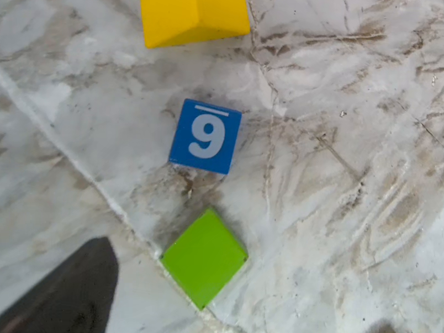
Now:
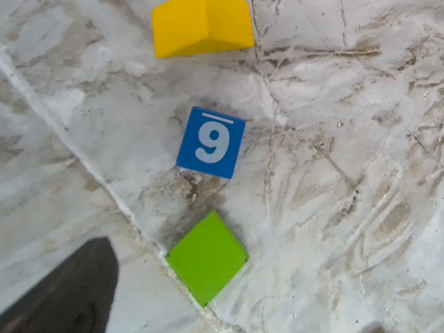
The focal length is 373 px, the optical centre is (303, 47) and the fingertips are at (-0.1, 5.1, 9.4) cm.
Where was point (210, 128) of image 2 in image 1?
[204, 122]
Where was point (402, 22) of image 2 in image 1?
[408, 3]
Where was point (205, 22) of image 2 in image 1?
[196, 9]
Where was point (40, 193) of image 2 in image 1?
[27, 193]
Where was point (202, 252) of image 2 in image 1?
[198, 251]
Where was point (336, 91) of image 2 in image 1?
[338, 78]
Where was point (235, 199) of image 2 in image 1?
[233, 195]
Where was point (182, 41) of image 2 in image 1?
[172, 29]
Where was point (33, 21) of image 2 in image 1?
[13, 12]
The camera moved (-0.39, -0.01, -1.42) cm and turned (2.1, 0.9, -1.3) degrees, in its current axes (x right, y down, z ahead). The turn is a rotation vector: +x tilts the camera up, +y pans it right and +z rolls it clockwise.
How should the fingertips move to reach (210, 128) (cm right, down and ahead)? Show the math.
In image 1: (204, 122)
Lens distortion: small
Without the rotation = (204, 122) rotated by (-2.1, -0.9, 1.3) degrees = (195, 134)
Shift in x = 195 − 210 = -15 px
Pixels from centre = 195 − 303 = -108 px
Depth = (focal length × move right − pixels from centre × move ahead) ÷ shift = (373 × (-0.39) − (-108) × (-1.42)) ÷ (-15) = (-145.47 − 153.36) ÷ (-15) = -298.83 ÷ (-15) = 19.9 cm
Right of the camera ≈ -4.9 cm
Down from the camera ≈ 4.0 cm
Offset = (right, down, depth) − fingertips = (-4.9, 4.0, 19.9) − (-0.1, 5.1, 9.4) = (-4.8, -1.1, 10.5) cm
Between the fingers? no
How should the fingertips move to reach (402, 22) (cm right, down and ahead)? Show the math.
In image 1: (408, 3)
Lens distortion: small
Without the rotation = (408, 3) rotated by (-2.1, -0.9, 1.3) degrees = (402, 19)
Shift in y = 19 − 22 = -3 px, too small to triangulate
Depth by eye ≈ 26.2 cm
Right of the camera = (x − centre x) × depth ÷ focal length = (402 − 303) × 26.2 ÷ 373 = 7.0 cm
Down from the camera = (y − centre y) × depth ÷ focal length = (22 − 47) × 26.2 ÷ 373 = -1.8 cm
Offset = (right, down, depth) − fingertips = (7.0, -1.8, 26.2) − (-0.1, 5.1, 9.4) = (7.1, -6.9, 16.8) cm
Between the fingers? no
